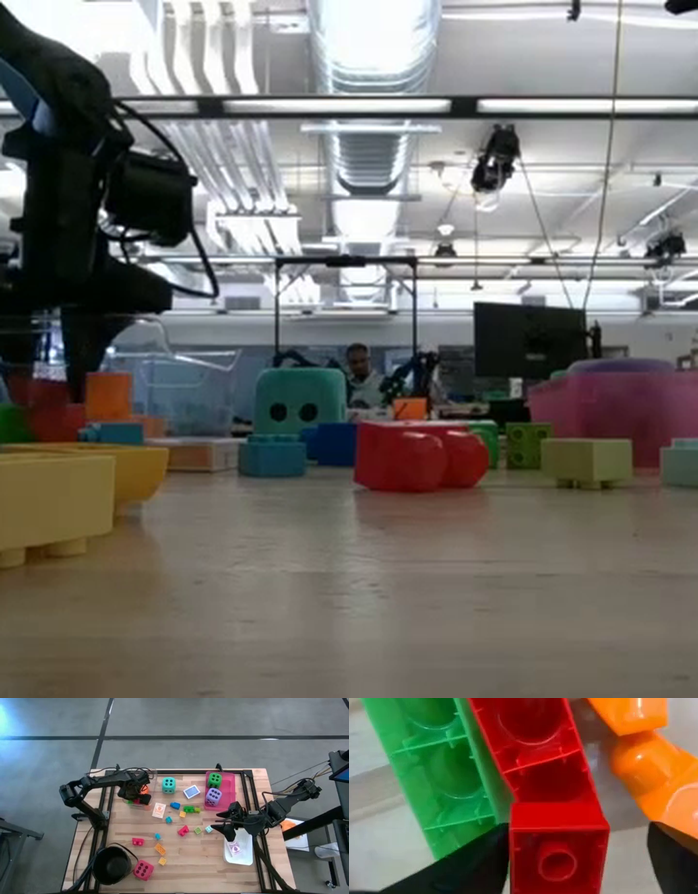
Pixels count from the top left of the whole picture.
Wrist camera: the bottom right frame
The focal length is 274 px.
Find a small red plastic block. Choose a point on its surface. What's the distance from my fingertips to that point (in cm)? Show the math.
Where the fingertips would meet: at (581, 833), depth ≈ 11.0 cm
Small red plastic block: at (546, 829), depth ≈ 8.2 cm
Forward = object depth - fingertip depth = 8.2 - 11.0 = -2.8 cm
Right of the fingertips ≈ -1.3 cm
Down from the fingertips ≈ -0.6 cm
Straight-line distance = √(forward² + right² + down²) = √((-2.8)² + (-1.3)² + (-0.6)²) = 3.1 cm
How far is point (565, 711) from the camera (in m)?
0.10
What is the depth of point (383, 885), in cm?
17.2
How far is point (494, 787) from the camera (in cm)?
10.5
